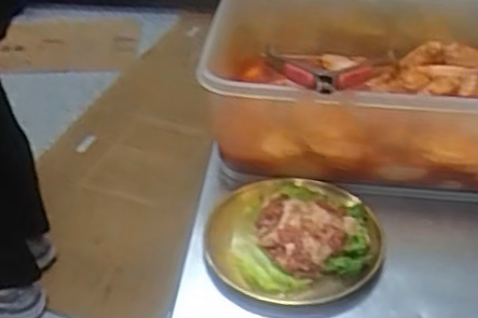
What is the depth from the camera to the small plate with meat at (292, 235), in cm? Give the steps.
Edges: (203, 243), (383, 243)
Real size across the line of sight: about 16.9 cm
Size in the image = 383 - 203 = 180 px
Focal length: about 700 px
Depth = focal length * real size / size in the image = 700 * 16.9 / 180 = 65.7 cm
